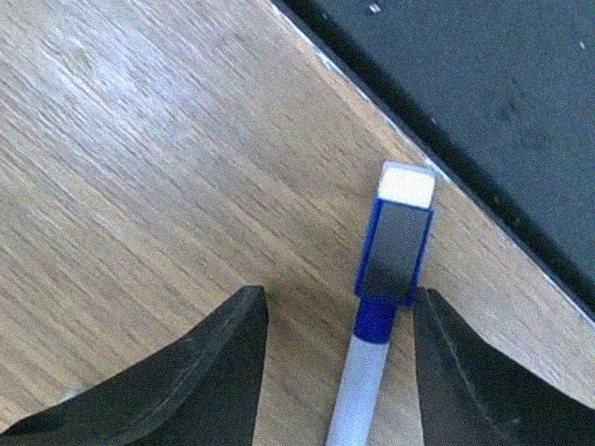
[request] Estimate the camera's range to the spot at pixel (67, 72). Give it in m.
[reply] 0.152 m
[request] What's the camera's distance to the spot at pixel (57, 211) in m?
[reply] 0.158 m
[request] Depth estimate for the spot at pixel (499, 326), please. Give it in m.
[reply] 0.154 m
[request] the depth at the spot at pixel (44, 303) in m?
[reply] 0.162 m
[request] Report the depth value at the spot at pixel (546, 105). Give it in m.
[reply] 0.144 m
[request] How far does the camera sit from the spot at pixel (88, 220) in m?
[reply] 0.158 m
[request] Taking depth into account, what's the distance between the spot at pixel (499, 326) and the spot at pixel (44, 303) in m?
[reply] 0.109 m
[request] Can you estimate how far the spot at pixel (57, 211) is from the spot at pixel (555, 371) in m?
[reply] 0.125 m
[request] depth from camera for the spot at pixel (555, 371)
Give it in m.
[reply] 0.155 m
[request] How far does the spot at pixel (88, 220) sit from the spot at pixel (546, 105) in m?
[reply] 0.109 m
